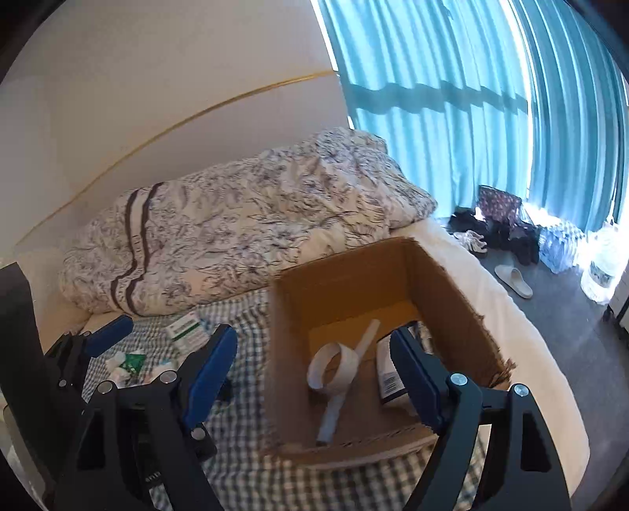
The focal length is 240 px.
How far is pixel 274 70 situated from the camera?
949 millimetres

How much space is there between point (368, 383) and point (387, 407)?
52 mm

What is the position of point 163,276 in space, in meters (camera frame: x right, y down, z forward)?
(-0.485, 0.041, 0.674)

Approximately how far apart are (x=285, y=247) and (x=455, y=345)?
1.453 feet

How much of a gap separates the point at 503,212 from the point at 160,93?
2394 mm

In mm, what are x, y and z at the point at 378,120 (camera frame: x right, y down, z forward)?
(368, -823, 1186)

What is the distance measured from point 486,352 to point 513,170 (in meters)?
1.976

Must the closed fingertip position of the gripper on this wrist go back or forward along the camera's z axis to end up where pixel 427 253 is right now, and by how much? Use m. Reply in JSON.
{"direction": "forward", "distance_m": 0.179}

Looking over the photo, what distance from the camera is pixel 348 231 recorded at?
1.865 feet

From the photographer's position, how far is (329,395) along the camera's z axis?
322 mm

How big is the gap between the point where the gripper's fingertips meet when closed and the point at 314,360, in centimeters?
27.9

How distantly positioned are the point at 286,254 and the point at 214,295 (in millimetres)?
229

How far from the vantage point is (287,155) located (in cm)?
79.8

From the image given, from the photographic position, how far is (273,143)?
116.5cm

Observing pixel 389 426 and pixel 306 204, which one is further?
pixel 306 204

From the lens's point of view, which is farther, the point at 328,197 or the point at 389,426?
the point at 328,197

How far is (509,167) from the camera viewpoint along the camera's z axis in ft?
4.329

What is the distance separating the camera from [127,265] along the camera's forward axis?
2.681 feet

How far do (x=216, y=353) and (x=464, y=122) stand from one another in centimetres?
177.6

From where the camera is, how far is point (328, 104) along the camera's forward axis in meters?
1.070

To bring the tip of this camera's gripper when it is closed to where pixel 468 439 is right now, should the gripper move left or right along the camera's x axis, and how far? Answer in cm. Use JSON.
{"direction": "right", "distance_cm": 4.1}

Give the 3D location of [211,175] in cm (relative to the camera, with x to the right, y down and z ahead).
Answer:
(-41.1, -35.5, 86.3)

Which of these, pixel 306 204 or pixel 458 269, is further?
pixel 306 204

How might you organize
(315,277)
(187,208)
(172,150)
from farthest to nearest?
(172,150)
(187,208)
(315,277)

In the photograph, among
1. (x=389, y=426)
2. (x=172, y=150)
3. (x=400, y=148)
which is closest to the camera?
(x=389, y=426)

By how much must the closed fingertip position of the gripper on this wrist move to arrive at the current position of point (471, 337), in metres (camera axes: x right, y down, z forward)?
(0.172, 0.044, 0.090)

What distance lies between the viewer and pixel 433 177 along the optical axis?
1380 mm
